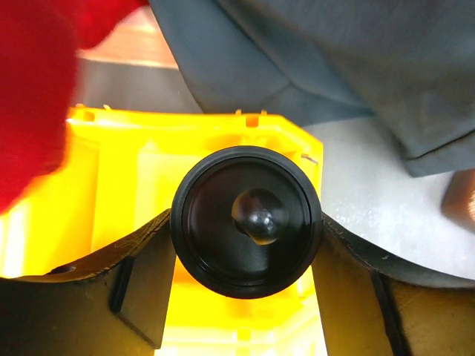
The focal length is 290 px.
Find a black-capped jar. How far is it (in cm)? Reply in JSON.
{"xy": [245, 222], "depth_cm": 9.7}
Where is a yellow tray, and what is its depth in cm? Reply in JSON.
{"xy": [111, 193], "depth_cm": 22.3}
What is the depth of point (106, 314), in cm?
7.1
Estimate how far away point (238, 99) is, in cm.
19.7
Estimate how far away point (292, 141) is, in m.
0.177
